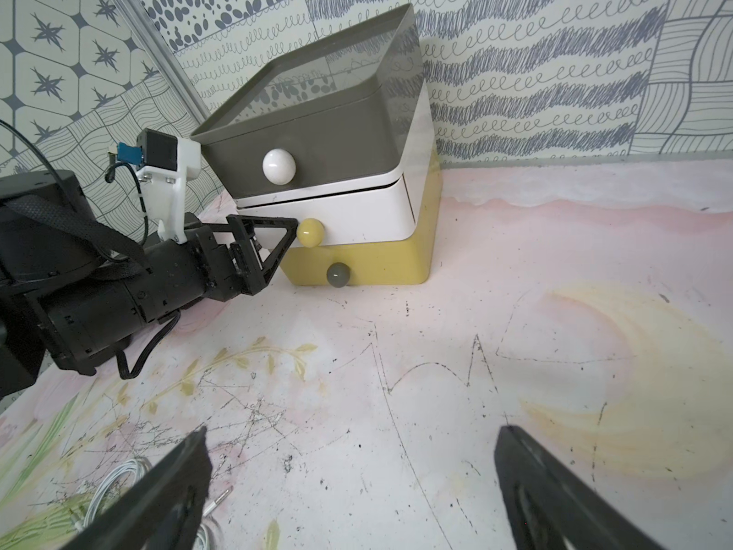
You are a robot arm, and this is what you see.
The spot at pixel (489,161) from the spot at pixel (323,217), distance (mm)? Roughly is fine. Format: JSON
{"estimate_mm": 322}
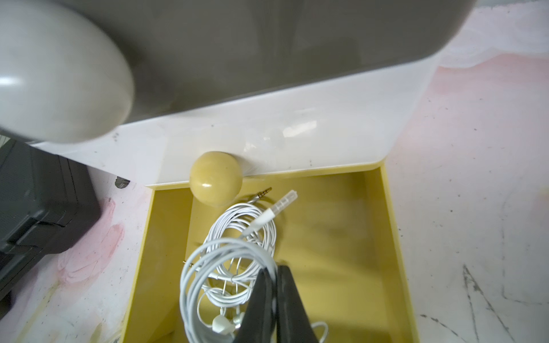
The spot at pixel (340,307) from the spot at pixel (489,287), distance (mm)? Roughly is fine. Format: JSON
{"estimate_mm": 106}
